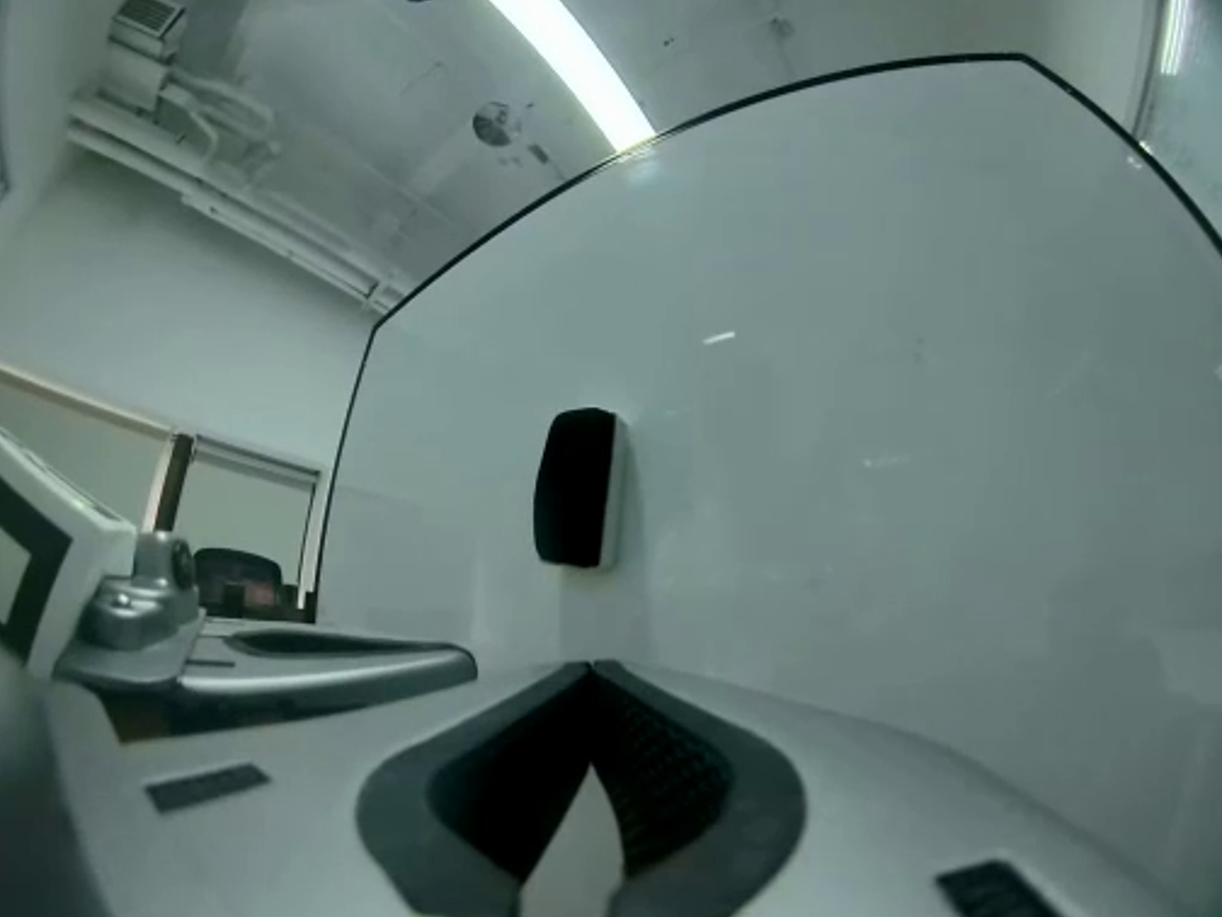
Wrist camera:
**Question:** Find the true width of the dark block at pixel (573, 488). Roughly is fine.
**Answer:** Maybe 6 centimeters.

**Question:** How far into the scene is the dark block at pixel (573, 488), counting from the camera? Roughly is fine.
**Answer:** The camera is 25 centimeters from the dark block at pixel (573, 488).

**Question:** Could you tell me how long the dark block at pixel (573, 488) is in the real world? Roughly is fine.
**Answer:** It's 11 centimeters long.

